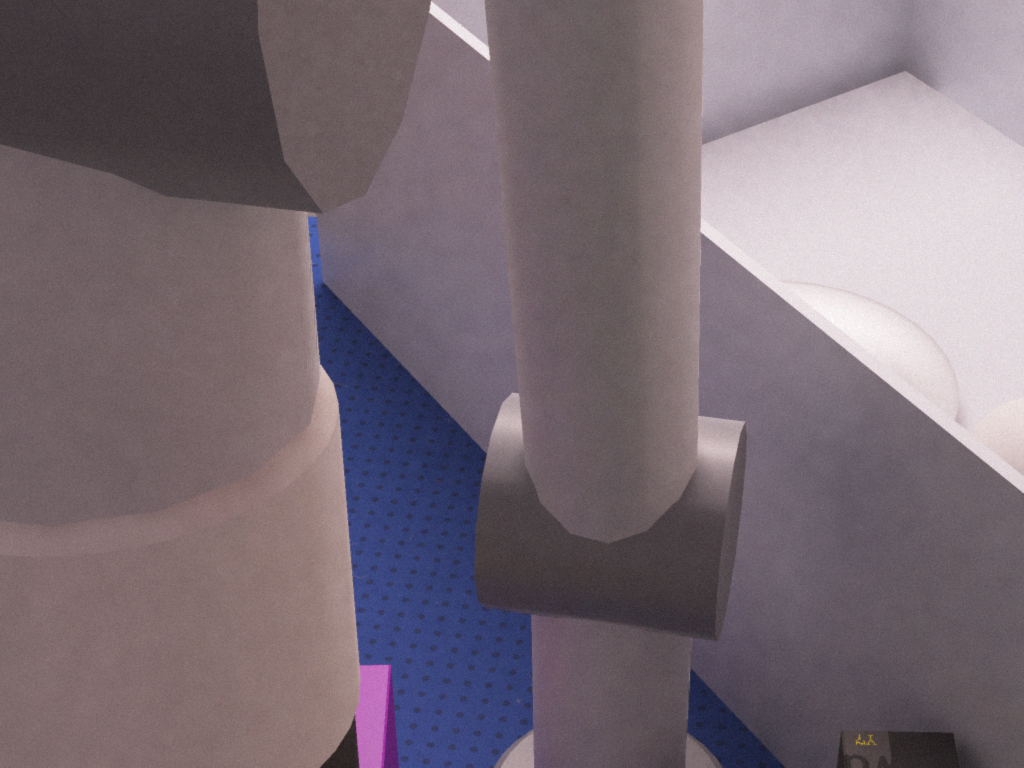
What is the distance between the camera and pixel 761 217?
114.9cm

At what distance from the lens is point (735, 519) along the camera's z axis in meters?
0.707

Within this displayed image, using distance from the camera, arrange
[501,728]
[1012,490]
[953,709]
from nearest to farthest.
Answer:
1. [1012,490]
2. [953,709]
3. [501,728]

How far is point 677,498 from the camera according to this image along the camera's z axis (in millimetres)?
662

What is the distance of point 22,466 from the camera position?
0.233 metres

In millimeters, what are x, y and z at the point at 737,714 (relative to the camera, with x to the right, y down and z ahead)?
(93, 137, 868)

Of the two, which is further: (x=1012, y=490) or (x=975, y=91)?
(x=975, y=91)

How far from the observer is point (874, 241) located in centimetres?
112.9

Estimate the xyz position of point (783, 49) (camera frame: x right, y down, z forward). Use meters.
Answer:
(0.155, -0.191, 1.201)

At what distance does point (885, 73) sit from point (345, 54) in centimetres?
107.7

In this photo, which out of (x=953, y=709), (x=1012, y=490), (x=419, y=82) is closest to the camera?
(x=1012, y=490)

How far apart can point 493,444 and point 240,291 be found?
0.447 m

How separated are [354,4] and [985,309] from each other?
0.897 meters

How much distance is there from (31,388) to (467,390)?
0.769 m

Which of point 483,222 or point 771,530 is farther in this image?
point 483,222

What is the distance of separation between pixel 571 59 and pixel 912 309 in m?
0.599

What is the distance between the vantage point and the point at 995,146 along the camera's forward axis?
1.200m

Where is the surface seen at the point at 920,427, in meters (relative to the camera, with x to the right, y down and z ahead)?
(0.132, 0.014, 0.682)

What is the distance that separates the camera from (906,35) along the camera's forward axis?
1.251m

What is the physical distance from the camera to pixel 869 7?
4.006ft

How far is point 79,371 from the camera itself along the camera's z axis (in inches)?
8.96

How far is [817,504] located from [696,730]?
5.97 inches
